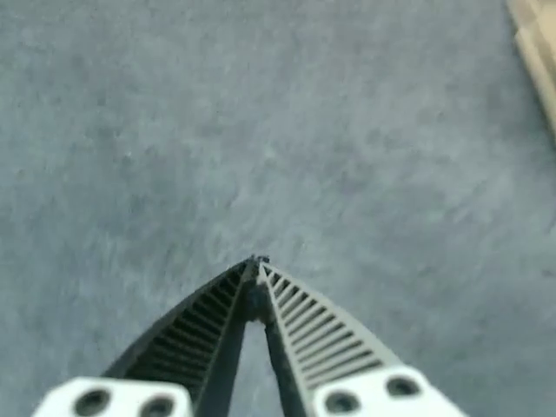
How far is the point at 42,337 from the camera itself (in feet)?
0.721

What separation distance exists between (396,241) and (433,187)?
0.044m

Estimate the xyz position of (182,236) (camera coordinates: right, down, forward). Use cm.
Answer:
(-5.8, 1.7, 23.8)

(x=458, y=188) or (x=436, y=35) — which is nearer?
(x=458, y=188)

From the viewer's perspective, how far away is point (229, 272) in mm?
124

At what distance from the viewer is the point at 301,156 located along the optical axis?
0.255 meters

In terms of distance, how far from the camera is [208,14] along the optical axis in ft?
0.988

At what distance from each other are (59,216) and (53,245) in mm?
18

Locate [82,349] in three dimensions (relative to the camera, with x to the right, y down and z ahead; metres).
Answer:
(-0.107, 0.078, 0.217)

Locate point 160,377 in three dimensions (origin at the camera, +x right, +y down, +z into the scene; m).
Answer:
(-0.024, 0.035, 0.082)

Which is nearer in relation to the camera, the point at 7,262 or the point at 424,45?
the point at 7,262

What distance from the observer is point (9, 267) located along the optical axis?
0.769 ft

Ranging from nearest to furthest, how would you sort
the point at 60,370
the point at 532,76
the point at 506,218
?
the point at 60,370, the point at 506,218, the point at 532,76

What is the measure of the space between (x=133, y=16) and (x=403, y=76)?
0.208 meters

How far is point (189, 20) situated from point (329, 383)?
0.294 m

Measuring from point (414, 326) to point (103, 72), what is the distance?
0.267m

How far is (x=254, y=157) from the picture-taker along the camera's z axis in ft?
0.839

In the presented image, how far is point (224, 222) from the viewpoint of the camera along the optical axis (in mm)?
240

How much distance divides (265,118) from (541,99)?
187mm

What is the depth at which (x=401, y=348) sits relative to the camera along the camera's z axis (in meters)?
0.212

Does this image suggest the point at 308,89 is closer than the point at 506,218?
No

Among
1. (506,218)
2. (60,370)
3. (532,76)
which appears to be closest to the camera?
(60,370)

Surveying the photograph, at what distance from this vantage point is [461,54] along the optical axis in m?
0.281
